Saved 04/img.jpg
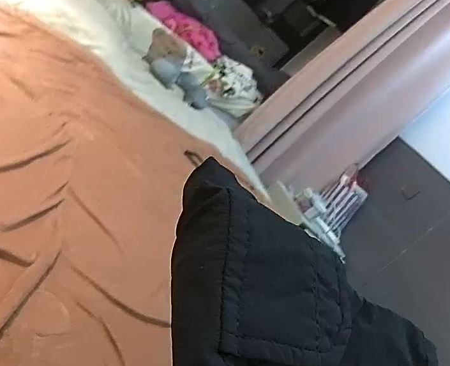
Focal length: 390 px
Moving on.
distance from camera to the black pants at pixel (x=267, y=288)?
12.5 centimetres
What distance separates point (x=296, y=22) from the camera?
239.1 centimetres
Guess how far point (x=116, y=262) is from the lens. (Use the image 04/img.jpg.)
40.6 centimetres
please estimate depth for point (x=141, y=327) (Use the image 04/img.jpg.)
35.1 centimetres
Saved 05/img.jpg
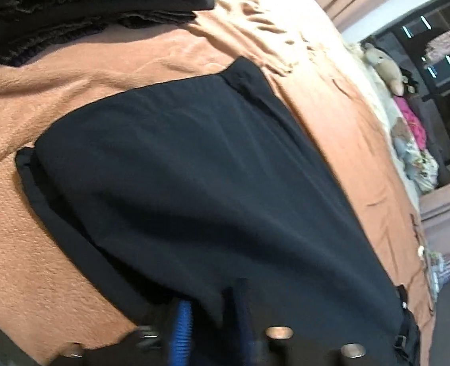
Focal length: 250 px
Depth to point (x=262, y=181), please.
17.1 centimetres
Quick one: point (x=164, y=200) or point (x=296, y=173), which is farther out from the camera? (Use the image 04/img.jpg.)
point (x=296, y=173)
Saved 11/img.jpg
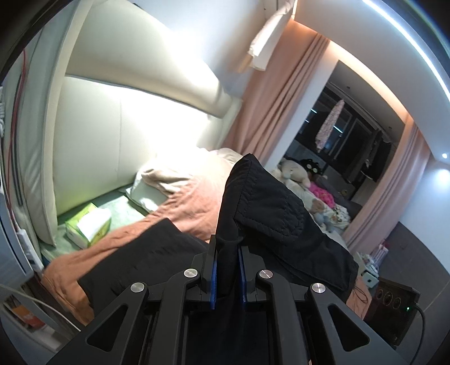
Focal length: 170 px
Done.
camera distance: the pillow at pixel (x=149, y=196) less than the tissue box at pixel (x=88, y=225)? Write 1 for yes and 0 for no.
0
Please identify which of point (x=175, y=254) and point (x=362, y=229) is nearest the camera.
point (x=175, y=254)
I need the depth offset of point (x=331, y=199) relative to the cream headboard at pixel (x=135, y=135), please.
116.6 centimetres
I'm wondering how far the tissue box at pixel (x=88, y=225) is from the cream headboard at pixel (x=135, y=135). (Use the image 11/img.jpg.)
29.8 centimetres
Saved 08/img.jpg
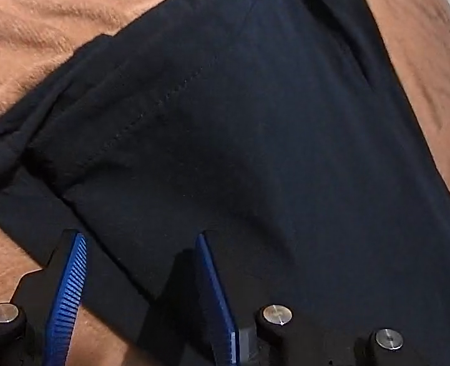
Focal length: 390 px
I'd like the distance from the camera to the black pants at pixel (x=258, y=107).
16.5 centimetres
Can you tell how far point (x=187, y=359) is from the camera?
12.7 centimetres
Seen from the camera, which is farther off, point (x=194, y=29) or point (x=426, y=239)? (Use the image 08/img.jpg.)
point (x=426, y=239)
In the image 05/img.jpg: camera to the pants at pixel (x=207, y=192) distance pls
12.0 centimetres
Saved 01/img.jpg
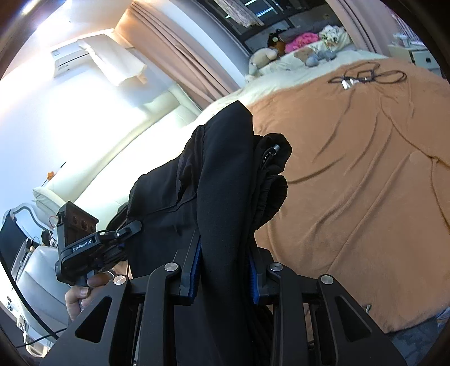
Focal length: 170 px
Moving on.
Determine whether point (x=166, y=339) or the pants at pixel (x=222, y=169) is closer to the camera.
point (x=166, y=339)
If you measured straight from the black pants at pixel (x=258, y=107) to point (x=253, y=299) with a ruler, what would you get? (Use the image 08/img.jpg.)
9.9 centimetres
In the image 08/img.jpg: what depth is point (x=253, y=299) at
8.5 centimetres
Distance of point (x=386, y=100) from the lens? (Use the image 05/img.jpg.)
121.0 centimetres
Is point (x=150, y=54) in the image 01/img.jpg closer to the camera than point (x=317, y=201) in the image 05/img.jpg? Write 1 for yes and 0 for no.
0
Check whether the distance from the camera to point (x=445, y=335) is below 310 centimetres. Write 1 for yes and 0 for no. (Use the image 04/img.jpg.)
1
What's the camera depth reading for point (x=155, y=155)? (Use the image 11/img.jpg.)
61.4 centimetres
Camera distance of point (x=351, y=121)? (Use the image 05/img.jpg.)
51.6 centimetres
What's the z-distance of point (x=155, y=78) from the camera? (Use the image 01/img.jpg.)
147.5 centimetres
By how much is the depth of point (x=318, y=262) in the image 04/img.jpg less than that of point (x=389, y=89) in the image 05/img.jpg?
107.9 centimetres
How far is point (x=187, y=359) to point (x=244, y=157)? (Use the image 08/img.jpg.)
7.9 centimetres
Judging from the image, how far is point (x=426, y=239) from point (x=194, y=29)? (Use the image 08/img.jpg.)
23.1 centimetres
